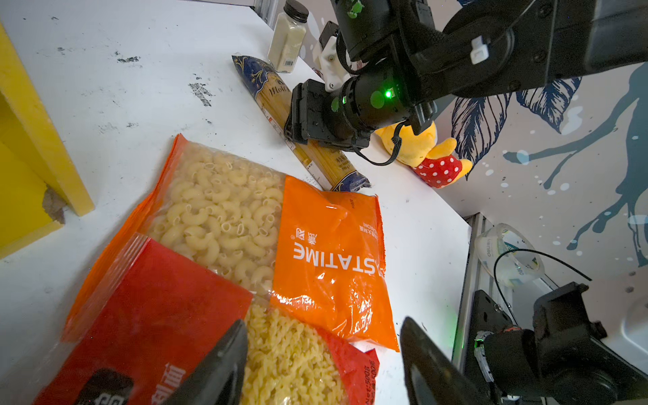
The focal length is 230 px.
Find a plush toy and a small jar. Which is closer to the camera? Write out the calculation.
Plush toy: pixel (430, 159), depth ≈ 44.9 cm
Small jar: pixel (289, 35), depth ≈ 40.1 cm
Depths: 40.1 < 44.9
Closer to the camera: small jar
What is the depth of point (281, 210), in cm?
23.8
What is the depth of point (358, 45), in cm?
19.8
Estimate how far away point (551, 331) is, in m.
0.228
